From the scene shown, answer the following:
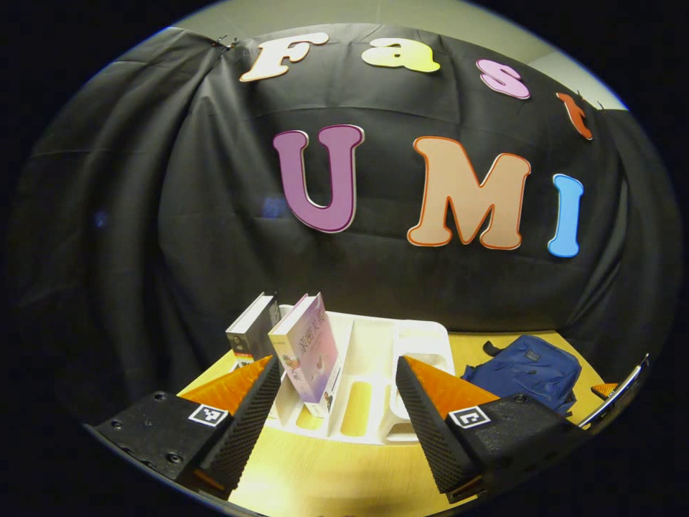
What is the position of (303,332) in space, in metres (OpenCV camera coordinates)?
(-0.060, 0.123, 0.320)

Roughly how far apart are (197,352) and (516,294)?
42.39 inches

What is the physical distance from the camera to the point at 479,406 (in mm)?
62

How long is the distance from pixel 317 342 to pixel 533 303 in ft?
2.273

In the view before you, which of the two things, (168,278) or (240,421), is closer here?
(240,421)

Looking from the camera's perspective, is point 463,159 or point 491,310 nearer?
point 463,159

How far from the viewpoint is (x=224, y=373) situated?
0.396 metres

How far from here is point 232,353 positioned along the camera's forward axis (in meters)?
0.475

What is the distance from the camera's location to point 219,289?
0.616 metres

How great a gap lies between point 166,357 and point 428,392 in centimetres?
81.3

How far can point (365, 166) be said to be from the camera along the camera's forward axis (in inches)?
19.13

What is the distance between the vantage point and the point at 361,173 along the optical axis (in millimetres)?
495

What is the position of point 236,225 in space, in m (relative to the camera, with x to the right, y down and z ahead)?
(-0.301, -0.105, 0.587)

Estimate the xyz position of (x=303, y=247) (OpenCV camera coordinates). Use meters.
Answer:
(-0.108, -0.034, 0.603)

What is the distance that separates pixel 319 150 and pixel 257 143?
0.573 ft

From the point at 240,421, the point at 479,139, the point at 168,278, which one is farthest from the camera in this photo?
the point at 168,278

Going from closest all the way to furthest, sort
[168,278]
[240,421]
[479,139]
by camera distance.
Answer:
[240,421] < [479,139] < [168,278]

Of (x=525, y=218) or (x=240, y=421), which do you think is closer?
(x=240, y=421)

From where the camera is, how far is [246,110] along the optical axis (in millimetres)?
466

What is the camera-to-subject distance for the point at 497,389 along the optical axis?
1.099 feet

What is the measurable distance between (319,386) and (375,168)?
1.687 feet

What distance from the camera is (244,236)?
60.2 centimetres

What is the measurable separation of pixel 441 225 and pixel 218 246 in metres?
0.594
